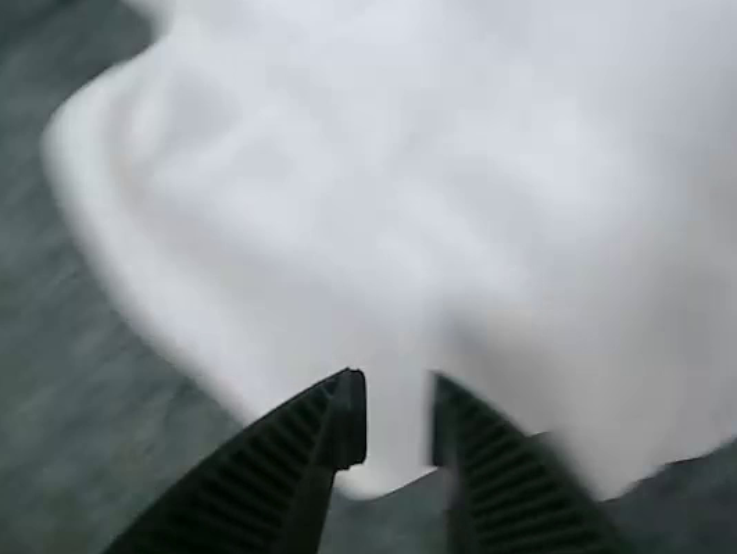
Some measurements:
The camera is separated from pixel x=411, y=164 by 15.6 centimetres.
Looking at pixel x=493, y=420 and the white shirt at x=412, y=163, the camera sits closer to pixel x=493, y=420.
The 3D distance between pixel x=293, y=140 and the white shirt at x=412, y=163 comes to 2.9 centimetres.
